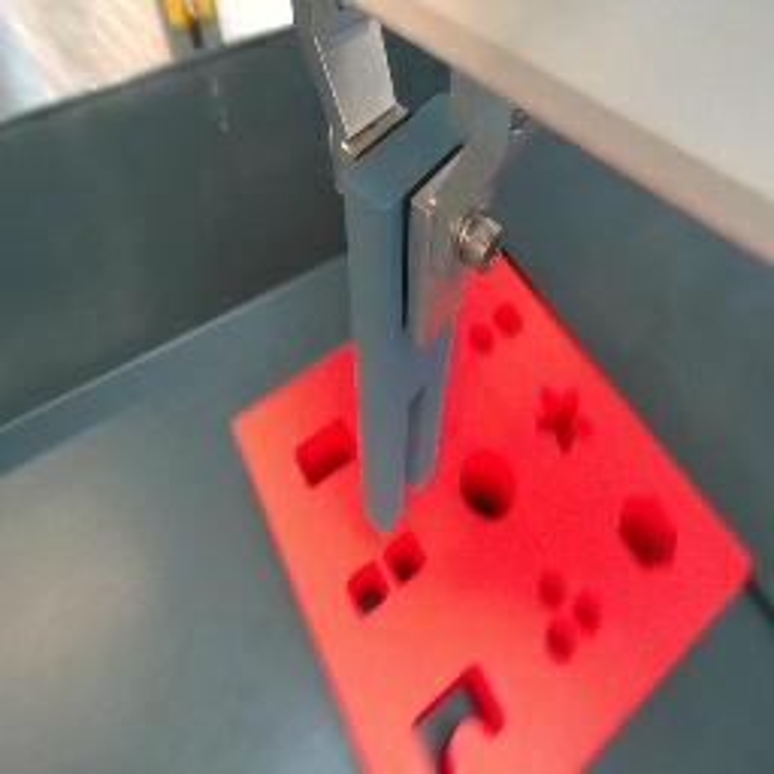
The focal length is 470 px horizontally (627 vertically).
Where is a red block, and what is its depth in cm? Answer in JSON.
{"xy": [554, 563], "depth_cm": 26.8}
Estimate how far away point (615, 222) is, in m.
0.371
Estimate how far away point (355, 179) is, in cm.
11.6
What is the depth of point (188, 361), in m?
0.391
